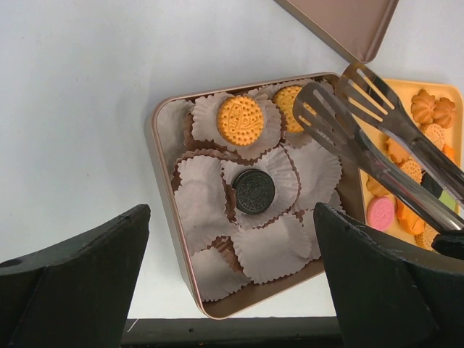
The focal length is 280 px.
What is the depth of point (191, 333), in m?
0.30
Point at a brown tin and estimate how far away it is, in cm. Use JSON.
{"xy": [251, 293], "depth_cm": 26.0}
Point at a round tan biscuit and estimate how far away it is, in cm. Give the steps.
Pixel: (241, 119)
Opposite edges: (240, 96), (240, 146)
Apparent size = 146 - 96 = 50 px
Physical size ~ 4.7 cm
Depth = focal length * physical size / apparent size = 280 * 4.7 / 50 = 26.3 cm
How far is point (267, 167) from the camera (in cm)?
29.0
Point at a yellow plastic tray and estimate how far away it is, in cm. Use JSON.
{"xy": [404, 88], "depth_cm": 36.9}
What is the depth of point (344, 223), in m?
0.11
